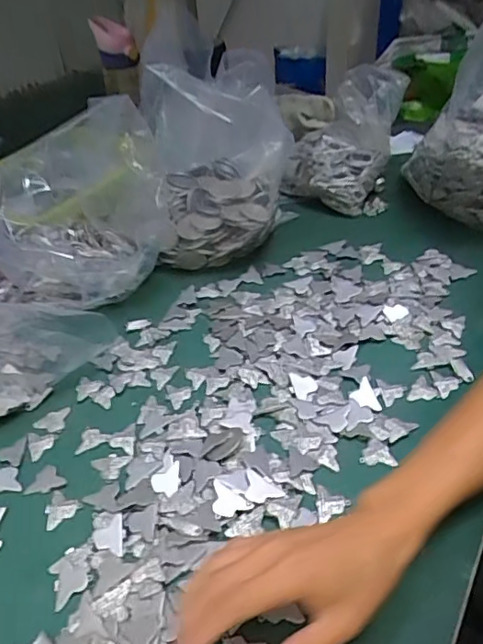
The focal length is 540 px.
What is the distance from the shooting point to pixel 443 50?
5.791 feet

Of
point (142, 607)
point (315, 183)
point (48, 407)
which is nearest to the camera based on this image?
point (142, 607)

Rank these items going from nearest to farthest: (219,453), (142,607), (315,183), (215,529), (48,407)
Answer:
1. (142,607)
2. (215,529)
3. (219,453)
4. (48,407)
5. (315,183)

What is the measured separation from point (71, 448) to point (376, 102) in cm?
64.2

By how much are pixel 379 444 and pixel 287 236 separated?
37.7 centimetres

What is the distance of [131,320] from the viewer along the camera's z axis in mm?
633

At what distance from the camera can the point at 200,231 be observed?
674 millimetres

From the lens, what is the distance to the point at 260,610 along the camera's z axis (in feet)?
0.971

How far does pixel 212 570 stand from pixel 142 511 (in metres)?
0.124

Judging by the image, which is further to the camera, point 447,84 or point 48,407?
point 447,84

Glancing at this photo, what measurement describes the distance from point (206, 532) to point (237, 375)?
17.6 centimetres

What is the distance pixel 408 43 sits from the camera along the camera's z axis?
1.796 meters

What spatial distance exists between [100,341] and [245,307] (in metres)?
0.171

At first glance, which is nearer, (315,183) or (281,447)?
(281,447)

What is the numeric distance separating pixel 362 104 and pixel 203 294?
1.266 ft

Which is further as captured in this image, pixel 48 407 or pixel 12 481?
pixel 48 407

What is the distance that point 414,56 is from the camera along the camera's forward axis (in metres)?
1.772

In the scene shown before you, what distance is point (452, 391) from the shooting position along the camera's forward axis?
1.667ft

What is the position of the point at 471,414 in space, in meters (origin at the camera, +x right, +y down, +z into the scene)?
(0.168, 0.068, 0.388)

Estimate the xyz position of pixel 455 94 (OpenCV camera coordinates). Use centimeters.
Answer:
(25.6, -27.2, 64.5)

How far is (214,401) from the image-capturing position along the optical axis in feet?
1.745

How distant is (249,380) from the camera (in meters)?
0.545

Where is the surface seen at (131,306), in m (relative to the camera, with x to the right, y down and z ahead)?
(-0.132, -0.018, 0.653)
